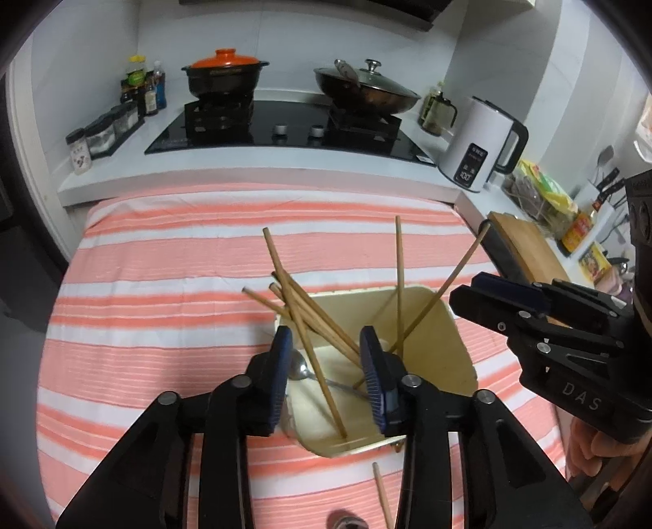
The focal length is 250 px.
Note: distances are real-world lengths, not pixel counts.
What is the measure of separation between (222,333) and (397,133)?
710mm

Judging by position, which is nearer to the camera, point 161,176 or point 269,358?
point 269,358

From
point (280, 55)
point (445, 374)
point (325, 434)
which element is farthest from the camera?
point (280, 55)

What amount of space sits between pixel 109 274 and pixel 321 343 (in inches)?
13.83

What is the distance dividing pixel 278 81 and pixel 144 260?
0.826 meters

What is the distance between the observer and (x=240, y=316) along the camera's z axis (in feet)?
1.010

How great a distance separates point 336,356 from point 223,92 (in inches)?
26.35

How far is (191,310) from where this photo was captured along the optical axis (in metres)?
0.297

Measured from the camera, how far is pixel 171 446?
0.154 feet

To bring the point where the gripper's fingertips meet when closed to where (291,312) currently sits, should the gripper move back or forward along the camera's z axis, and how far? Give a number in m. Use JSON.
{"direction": "forward", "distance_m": 0.058}

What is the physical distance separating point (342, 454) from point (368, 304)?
0.445ft

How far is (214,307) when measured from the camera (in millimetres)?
308

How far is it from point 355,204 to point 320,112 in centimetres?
47.2

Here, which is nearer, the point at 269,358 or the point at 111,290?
the point at 269,358

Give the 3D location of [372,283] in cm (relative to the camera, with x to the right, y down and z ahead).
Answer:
(7.4, 2.2, 37.8)

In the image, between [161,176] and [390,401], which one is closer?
[390,401]

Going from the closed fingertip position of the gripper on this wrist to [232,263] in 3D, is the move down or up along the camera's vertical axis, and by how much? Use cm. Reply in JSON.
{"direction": "up", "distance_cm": 4.4}

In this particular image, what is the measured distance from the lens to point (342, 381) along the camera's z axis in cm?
28.0

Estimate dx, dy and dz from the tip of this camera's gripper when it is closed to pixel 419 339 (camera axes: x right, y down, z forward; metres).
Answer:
(0.103, 0.042, 0.121)

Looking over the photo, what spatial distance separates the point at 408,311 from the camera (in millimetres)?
245

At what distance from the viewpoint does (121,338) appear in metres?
0.246

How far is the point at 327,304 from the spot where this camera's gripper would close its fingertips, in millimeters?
84

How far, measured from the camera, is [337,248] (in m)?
0.413

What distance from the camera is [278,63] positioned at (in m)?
0.690

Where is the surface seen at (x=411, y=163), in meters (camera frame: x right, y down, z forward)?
(0.224, -0.271, 0.580)

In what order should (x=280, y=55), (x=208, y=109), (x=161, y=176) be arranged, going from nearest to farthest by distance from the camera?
(x=161, y=176) < (x=208, y=109) < (x=280, y=55)

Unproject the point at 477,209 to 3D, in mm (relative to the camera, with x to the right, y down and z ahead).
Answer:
(367, -143, 510)
